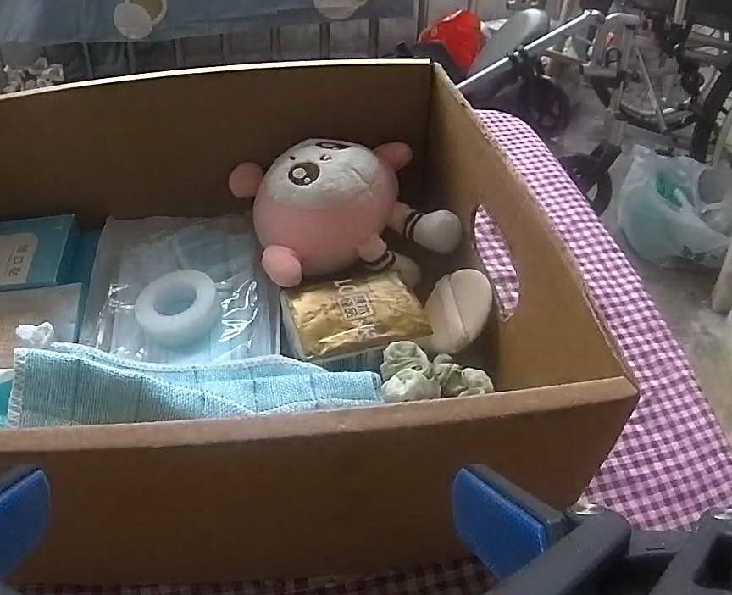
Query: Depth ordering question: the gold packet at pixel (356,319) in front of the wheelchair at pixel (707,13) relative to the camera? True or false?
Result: true
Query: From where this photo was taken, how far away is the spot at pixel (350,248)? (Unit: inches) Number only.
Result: 15.0
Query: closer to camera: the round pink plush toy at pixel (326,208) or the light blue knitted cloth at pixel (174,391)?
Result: light blue knitted cloth
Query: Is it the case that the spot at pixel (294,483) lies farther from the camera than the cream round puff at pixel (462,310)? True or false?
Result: false
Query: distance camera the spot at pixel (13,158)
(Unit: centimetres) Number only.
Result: 38.8
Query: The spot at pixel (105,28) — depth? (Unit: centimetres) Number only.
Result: 161.7
